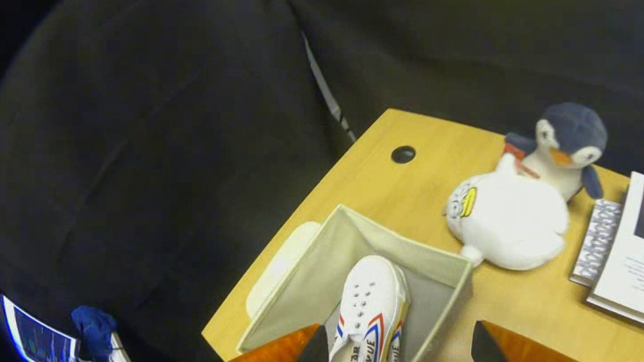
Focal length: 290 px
**What depth does the camera see the penguin plush at (567,143) at? Answer in meters. Digits only.**
0.275

**What is the distance between the camera and the white plush toy at (507,220)? Answer in meters. Digits only.**
0.327

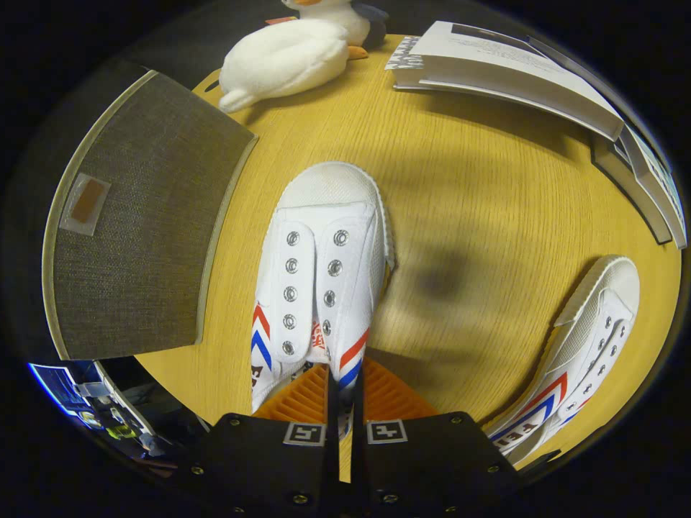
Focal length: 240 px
**What depth does the camera see the wooden table at (490,216) at? Answer in meters. Digits only.**
0.155

**What is the distance between the camera and pixel (400,100)? Answer in meters. Digits only.**
0.189

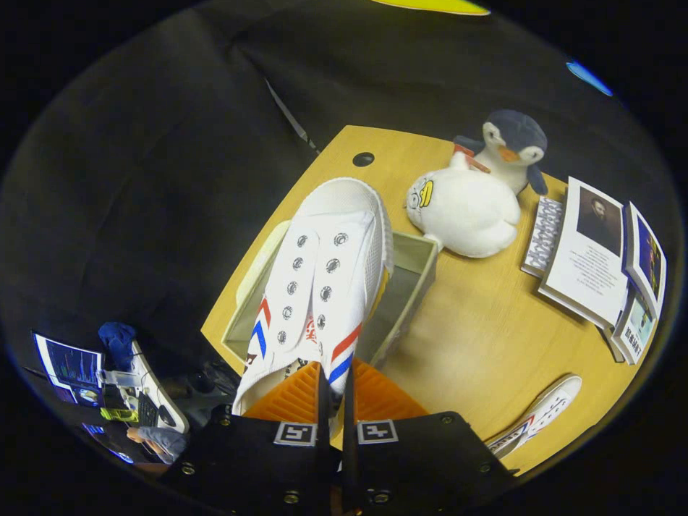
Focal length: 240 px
**What depth does the camera see the open storage box at (412,275) at? Answer in meters. Digits only.**
0.400

**What is the distance between the camera and pixel (438,315)? Answer in meters. Digits only.**
0.364

